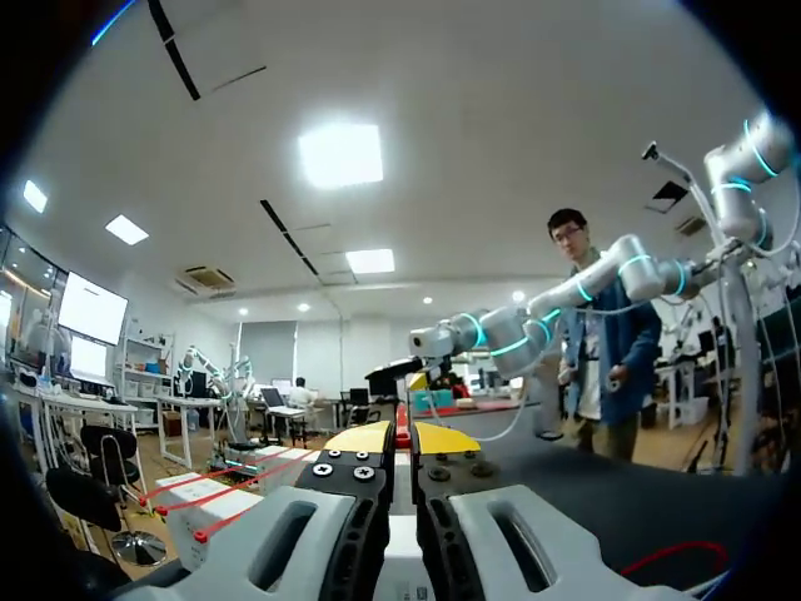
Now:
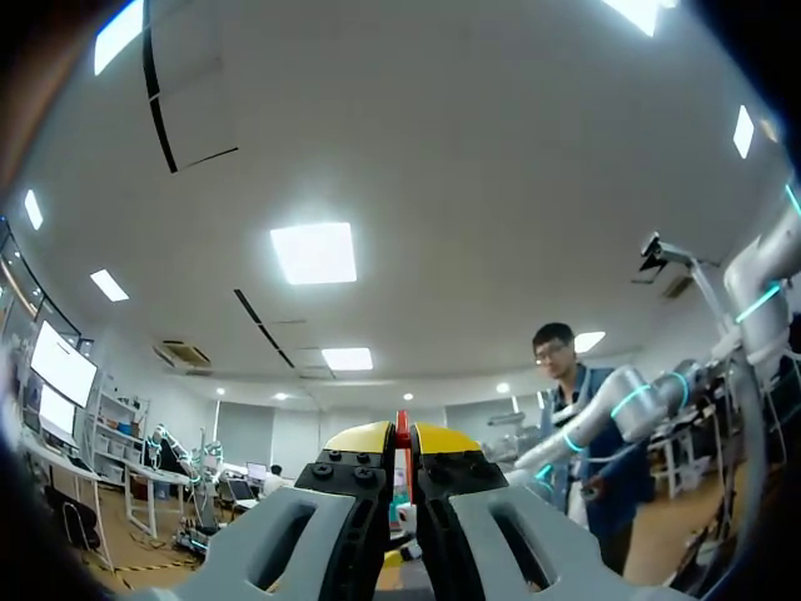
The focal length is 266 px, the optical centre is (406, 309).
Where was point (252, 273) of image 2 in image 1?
[278, 182]
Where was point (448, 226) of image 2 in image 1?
[470, 129]
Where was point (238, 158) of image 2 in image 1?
[266, 74]
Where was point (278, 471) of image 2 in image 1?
[302, 383]
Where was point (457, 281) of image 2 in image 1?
[477, 181]
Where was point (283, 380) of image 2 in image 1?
[306, 290]
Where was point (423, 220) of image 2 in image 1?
[446, 123]
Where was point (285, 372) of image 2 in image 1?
[309, 281]
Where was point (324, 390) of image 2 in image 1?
[347, 296]
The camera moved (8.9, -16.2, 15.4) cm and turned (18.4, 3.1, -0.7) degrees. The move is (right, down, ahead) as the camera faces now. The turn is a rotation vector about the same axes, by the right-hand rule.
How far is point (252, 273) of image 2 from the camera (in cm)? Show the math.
Same point in image 1: (278, 182)
Lens distortion: too large to triangulate
Depth by eye ~ 195.4 cm
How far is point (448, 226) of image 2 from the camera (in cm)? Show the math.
Same point in image 1: (470, 129)
Lens distortion: too large to triangulate
Depth by eye ~ 176.0 cm
